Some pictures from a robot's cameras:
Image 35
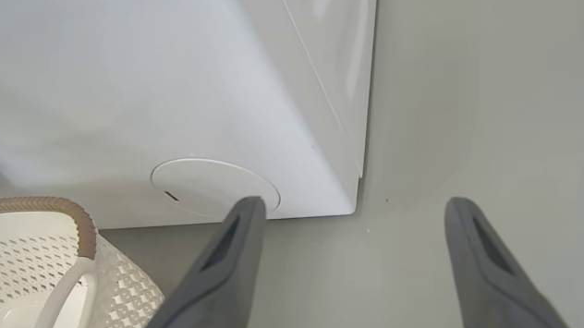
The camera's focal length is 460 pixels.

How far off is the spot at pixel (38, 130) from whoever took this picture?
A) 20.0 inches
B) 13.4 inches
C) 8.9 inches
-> B
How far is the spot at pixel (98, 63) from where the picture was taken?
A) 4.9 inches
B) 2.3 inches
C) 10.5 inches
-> C
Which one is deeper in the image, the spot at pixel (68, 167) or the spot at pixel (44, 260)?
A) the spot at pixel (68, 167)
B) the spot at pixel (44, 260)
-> B
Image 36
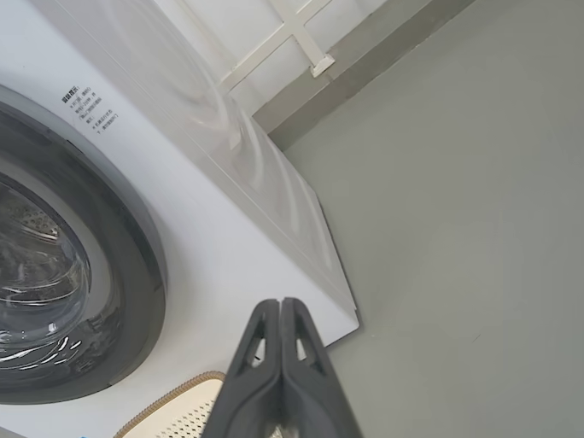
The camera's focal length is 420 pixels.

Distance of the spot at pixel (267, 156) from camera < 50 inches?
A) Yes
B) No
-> A
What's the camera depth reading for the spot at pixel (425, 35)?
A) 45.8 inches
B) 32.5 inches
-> A
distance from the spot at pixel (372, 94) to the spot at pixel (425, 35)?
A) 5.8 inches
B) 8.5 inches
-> B
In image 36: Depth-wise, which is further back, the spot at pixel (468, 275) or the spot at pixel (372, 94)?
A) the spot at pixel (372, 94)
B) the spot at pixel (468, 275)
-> A
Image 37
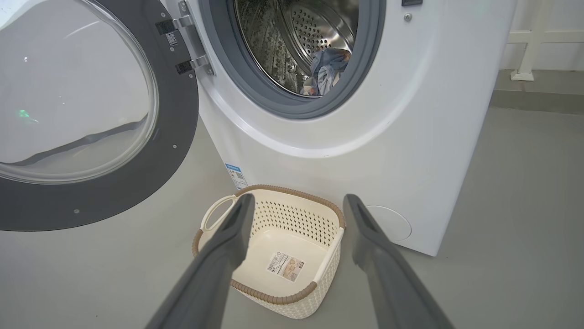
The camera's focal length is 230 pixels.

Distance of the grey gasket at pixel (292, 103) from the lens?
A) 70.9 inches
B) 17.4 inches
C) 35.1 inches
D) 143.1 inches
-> B
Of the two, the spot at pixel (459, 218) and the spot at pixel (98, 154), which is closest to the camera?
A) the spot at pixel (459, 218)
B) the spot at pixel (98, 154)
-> B
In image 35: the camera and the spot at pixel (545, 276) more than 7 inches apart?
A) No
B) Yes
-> B
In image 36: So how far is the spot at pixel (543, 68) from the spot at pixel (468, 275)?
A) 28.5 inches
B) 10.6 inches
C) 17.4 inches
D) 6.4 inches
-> C
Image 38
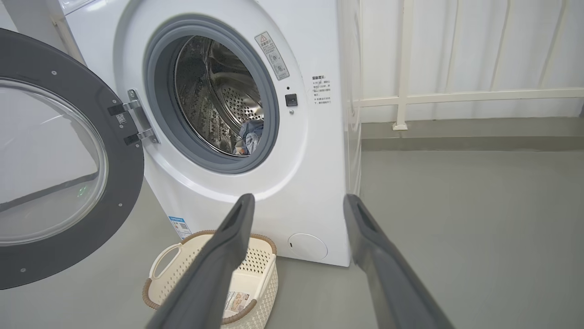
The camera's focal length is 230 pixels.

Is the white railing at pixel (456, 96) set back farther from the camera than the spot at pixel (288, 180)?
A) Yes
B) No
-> A
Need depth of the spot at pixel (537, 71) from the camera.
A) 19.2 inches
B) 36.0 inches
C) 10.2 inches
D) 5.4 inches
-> B
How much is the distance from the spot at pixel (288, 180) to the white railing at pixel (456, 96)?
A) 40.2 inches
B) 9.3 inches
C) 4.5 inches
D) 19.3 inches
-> A
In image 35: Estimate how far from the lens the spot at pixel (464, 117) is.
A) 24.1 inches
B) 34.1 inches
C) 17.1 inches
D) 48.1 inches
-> C
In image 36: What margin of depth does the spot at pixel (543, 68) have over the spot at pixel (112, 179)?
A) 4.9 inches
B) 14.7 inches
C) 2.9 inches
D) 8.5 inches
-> B
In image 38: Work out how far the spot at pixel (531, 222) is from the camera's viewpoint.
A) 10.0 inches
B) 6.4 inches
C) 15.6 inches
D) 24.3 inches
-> D
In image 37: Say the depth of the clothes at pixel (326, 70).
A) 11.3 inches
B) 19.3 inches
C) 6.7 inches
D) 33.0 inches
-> B
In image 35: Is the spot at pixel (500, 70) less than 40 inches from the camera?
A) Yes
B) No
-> A
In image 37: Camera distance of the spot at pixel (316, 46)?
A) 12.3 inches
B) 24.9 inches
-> B
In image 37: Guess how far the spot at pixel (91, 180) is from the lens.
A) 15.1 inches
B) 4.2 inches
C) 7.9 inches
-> A
